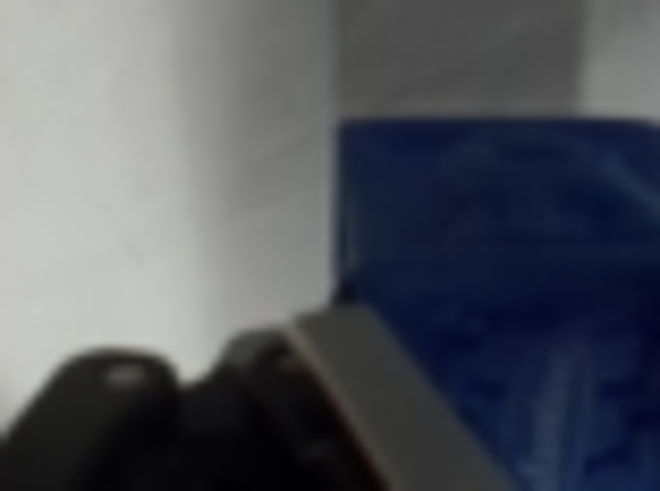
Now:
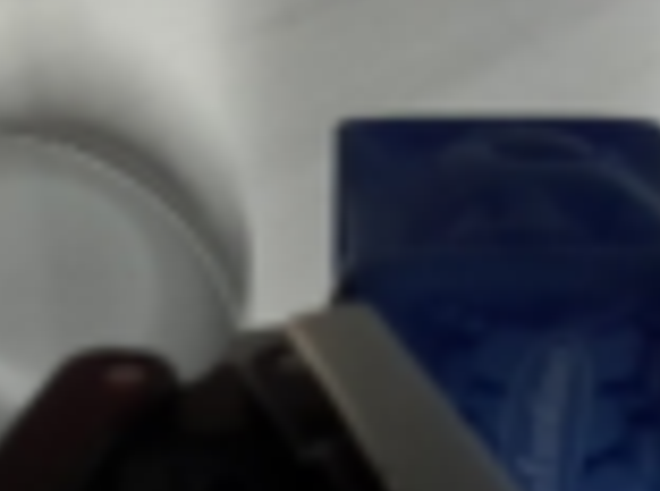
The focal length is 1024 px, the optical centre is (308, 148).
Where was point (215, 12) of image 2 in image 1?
[17, 255]
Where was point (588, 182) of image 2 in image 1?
on the gripper
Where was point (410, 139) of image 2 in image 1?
on the gripper
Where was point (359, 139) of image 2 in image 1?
on the gripper
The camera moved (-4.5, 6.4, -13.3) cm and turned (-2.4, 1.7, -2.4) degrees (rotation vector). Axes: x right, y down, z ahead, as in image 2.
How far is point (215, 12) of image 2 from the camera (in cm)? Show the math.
In image 1: (17, 255)
Lens distortion: small
Corrected for the turn = (17, 255) rotated by (2.4, -1.7, 2.4) degrees = (-18, 200)
Disparity in x = -18 - 215 = -233 px
Pixels from centre = -18 - 308 = -326 px
Depth = (focal length · move right - pixels from centre · move ahead) / disparity = (1024 · (-4.5) - (-326) · (-13.3)) / (-233) = (-4608 - 4335.8) / (-233) = -8943.8 / (-233) = 38.4 cm
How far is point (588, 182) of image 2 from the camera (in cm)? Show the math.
In image 1: it moves with the camera, so can't triangulate
Estimated depth ≈ 14.0 cm
